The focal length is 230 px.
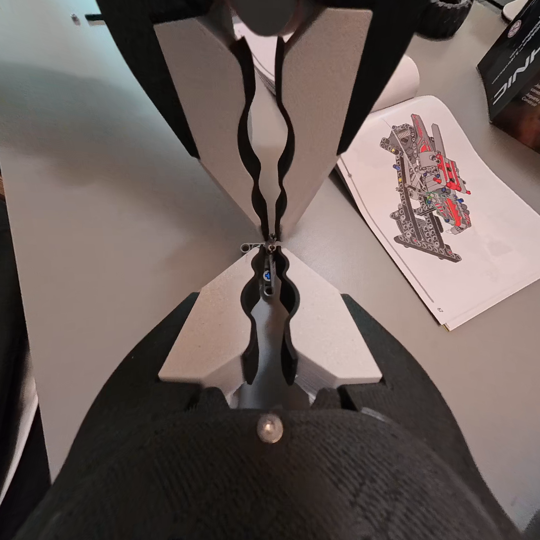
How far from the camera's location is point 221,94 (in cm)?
8.0

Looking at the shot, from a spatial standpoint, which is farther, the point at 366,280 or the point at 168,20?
the point at 366,280

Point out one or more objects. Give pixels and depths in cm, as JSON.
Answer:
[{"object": "table", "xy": [117, 175], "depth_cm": 19.4}, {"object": "dark beam", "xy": [267, 282], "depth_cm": 15.5}, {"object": "manual", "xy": [438, 204], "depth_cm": 18.5}]

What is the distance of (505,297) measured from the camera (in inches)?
6.25

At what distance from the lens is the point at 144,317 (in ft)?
0.501

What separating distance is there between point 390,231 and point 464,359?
0.097m

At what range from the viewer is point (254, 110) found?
0.224m

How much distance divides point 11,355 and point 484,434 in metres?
0.299

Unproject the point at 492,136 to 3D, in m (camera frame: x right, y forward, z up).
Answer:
(0.209, 0.213, 0.125)

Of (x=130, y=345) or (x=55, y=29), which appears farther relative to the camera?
(x=55, y=29)

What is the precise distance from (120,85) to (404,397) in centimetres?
34.2

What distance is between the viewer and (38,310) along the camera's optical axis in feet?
0.503

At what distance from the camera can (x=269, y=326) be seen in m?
0.151

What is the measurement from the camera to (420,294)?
0.159 meters

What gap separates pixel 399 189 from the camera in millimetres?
188

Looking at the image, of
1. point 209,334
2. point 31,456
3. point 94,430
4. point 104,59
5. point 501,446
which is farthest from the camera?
point 104,59

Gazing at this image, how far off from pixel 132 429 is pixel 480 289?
21.2cm

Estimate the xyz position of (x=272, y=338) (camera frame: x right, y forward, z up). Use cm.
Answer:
(0.2, 14.9, -4.5)
